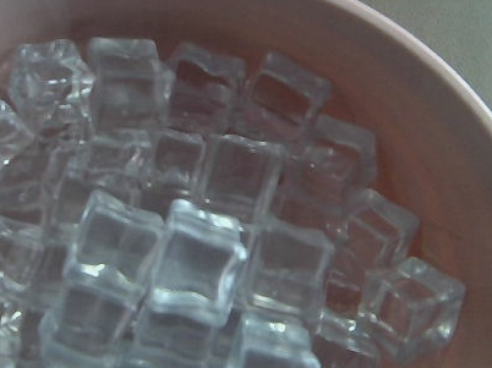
object width the ice at (x=410, y=306) = 2.9 cm
depth at the ice at (x=410, y=306) = 16.7 cm
